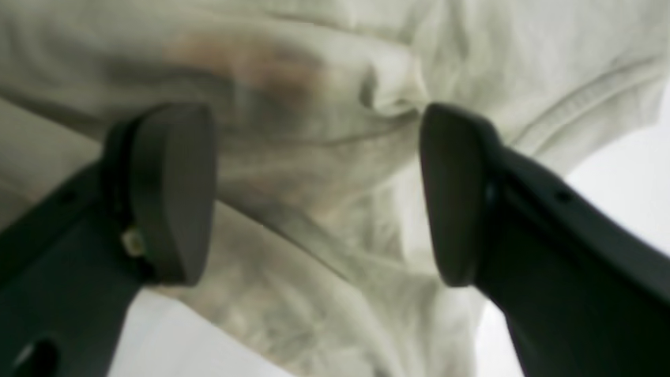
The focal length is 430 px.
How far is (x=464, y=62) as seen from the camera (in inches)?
6.24

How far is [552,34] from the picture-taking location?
168mm

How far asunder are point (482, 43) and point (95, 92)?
0.131m

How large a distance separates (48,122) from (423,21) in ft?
0.407

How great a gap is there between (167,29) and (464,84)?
105mm

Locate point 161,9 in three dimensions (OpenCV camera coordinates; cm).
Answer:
(-5.3, -5.5, 12.7)

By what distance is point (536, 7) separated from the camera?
0.536 feet

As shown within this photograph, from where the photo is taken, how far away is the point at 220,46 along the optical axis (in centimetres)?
12.8

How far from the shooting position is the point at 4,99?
12.3cm

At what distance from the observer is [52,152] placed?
11.5cm

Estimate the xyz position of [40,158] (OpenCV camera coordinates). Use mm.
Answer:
(-81, -8, 114)

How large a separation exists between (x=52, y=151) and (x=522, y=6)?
6.53 inches

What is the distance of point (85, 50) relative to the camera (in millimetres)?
123

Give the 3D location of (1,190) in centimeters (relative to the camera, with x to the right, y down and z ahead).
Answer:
(-9.2, 0.1, 11.4)

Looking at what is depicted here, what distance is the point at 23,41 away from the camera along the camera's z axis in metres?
0.121

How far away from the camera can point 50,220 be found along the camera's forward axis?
6.9cm
